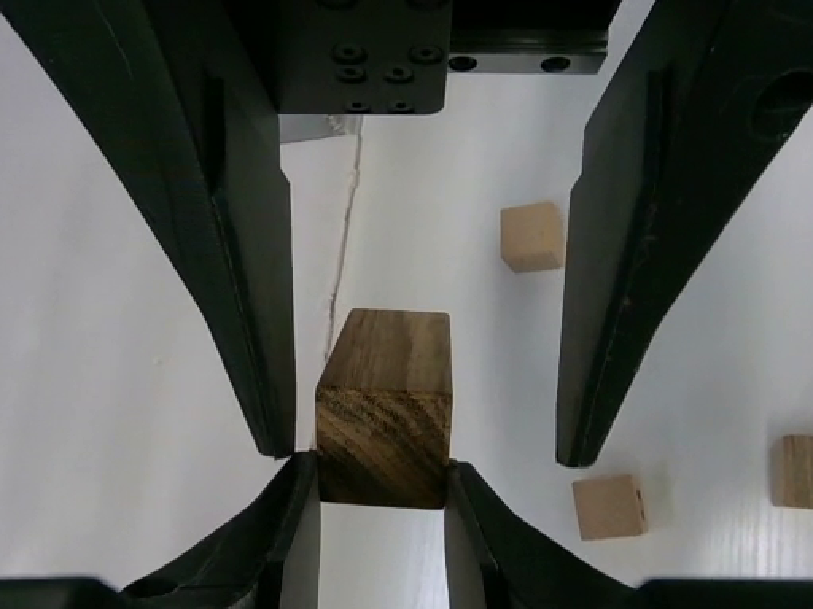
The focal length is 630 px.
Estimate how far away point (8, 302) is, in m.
0.599
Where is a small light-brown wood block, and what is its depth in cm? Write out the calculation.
Location: (610, 501)
Edge pixels: (576, 512), (642, 503)
Size in the image = √((642 - 576)² + (512 - 503)²) = 67 px
Physical size ≈ 3.2 cm
Depth = focal length × physical size / size in the image = 630 × 3.2 / 67 = 30.1 cm
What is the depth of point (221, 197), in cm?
9.7
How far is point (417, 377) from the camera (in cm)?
14.3
